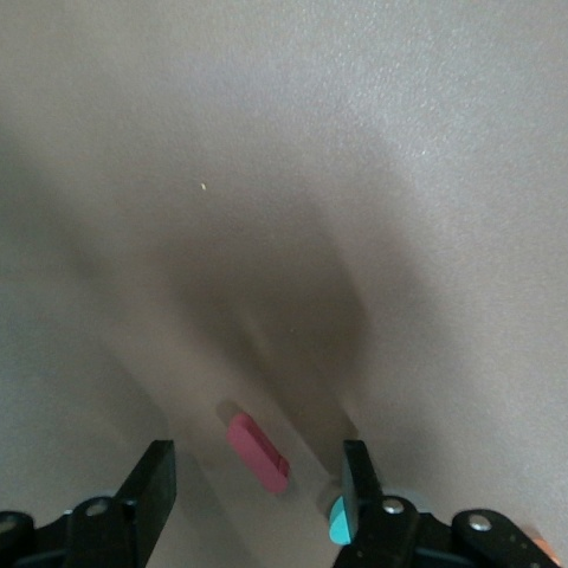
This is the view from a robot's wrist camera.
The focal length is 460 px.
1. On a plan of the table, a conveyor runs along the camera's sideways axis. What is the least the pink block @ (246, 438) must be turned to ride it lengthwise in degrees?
55°
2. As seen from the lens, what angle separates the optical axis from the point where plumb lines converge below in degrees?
14°
